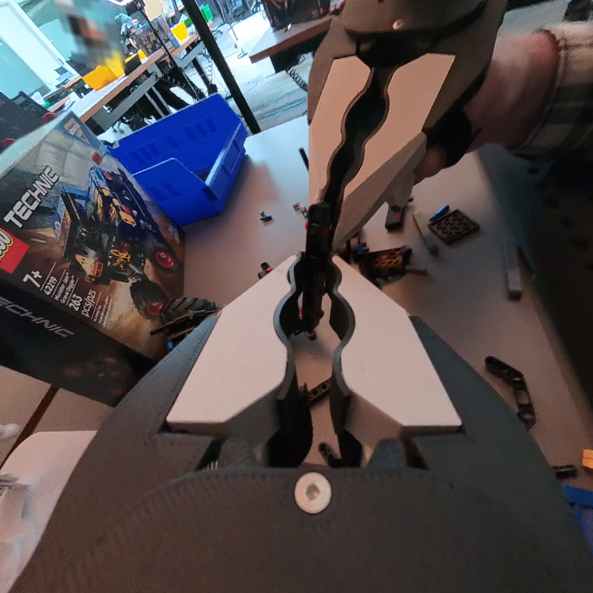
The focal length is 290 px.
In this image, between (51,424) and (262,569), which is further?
(51,424)

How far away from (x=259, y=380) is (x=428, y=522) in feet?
0.144

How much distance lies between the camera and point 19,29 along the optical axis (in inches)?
189.00

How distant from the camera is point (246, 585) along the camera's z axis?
1.64 inches

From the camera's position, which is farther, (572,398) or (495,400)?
(572,398)

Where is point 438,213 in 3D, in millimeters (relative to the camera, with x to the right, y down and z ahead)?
(140, -82, 274)

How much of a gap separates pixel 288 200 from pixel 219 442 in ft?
1.263

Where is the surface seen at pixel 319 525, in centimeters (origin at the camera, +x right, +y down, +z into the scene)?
(0.4, 3.5, 4.6)

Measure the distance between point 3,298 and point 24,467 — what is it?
218 millimetres

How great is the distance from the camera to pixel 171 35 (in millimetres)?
2506

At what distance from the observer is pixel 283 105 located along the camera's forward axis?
106.80 inches

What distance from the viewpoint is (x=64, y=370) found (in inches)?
9.95

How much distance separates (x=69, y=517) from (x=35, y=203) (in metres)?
0.266

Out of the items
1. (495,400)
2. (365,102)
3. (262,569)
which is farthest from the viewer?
(365,102)

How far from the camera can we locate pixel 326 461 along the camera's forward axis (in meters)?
0.196

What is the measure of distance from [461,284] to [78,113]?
7.979 feet

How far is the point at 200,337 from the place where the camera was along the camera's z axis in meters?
0.089

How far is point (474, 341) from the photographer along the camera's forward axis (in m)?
0.201

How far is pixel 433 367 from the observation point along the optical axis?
0.075m

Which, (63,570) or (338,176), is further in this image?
(338,176)

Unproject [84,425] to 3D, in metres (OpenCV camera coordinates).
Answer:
(-0.213, 0.131, 0.318)

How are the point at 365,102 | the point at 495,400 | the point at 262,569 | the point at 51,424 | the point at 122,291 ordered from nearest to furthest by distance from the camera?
the point at 262,569
the point at 495,400
the point at 365,102
the point at 122,291
the point at 51,424

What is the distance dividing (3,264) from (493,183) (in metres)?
0.394
